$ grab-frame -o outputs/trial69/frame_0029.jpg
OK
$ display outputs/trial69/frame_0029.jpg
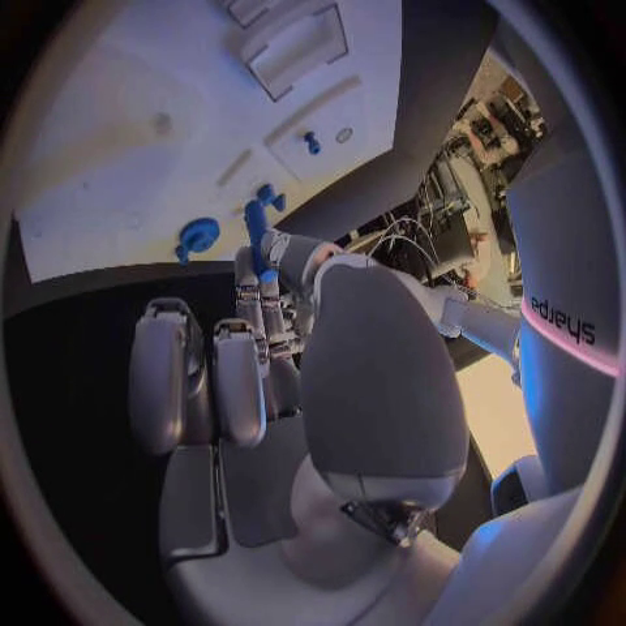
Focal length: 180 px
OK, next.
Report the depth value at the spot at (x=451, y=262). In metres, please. 1.221 m
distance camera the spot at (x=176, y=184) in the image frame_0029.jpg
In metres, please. 0.132 m
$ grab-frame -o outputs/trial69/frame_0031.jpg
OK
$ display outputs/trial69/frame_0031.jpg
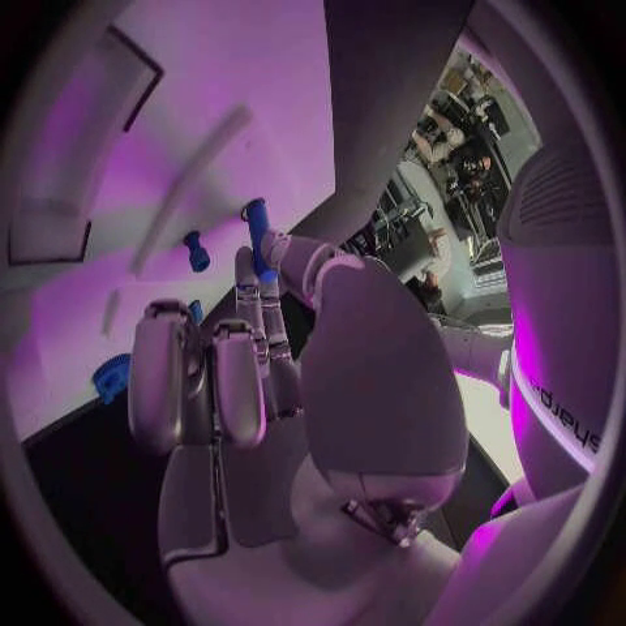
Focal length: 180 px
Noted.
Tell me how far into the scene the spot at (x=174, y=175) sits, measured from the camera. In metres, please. 0.063 m
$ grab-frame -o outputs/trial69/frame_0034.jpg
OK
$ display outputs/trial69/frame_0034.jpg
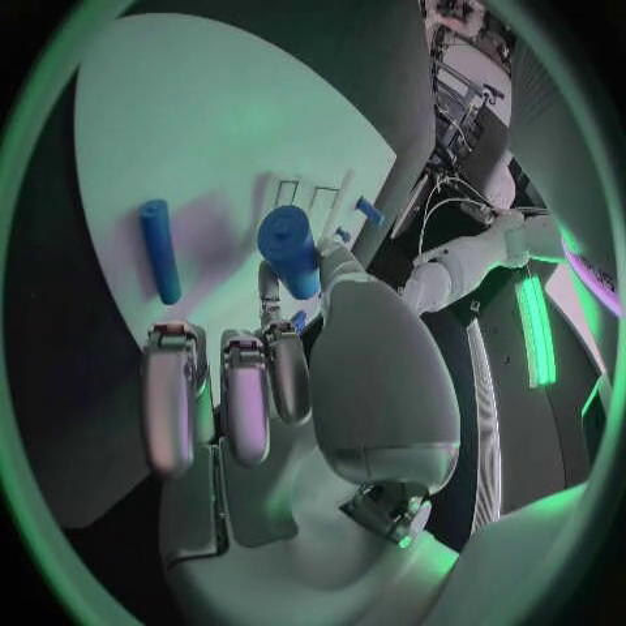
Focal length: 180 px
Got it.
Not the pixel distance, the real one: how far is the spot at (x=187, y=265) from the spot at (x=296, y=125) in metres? 0.108 m
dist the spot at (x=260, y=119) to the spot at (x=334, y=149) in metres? 0.087 m
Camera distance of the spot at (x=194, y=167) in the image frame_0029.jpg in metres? 0.130 m
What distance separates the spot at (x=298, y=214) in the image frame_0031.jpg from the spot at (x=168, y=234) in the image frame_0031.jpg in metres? 0.148 m
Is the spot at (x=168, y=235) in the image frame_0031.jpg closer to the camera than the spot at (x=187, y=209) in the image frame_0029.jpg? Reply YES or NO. YES
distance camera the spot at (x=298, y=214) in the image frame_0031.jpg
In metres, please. 0.200 m
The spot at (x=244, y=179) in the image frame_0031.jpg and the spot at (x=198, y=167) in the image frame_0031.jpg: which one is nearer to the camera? the spot at (x=198, y=167) in the image frame_0031.jpg
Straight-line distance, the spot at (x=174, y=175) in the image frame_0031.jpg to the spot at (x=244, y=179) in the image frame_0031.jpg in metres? 0.044 m
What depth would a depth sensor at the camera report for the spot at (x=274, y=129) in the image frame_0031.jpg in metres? 0.079 m
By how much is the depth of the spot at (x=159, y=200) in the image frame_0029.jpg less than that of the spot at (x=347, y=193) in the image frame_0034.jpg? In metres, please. 0.075 m
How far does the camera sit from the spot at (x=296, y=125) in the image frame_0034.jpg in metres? 0.097 m
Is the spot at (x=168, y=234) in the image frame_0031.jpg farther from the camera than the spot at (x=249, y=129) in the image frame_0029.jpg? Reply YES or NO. NO
